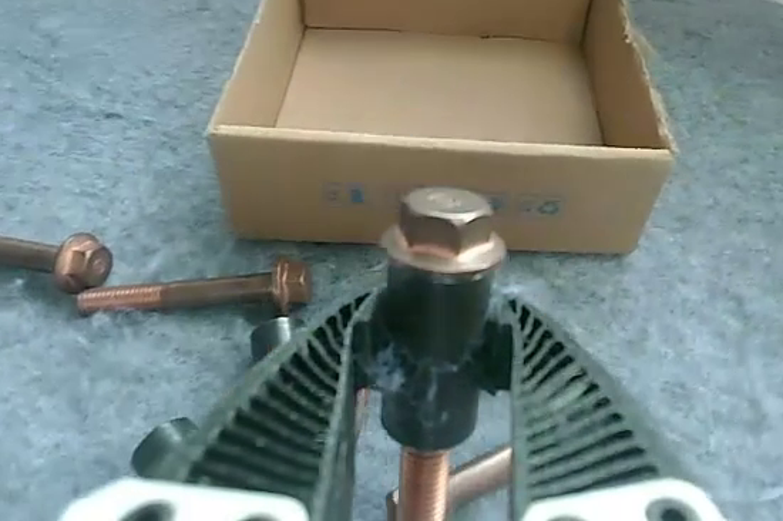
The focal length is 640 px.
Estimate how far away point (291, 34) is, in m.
0.31
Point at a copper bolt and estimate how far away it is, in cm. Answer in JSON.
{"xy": [80, 264], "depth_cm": 21.6}
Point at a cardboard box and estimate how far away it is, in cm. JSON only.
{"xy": [406, 61], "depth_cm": 32.9}
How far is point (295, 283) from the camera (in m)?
0.22
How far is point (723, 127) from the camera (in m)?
0.32
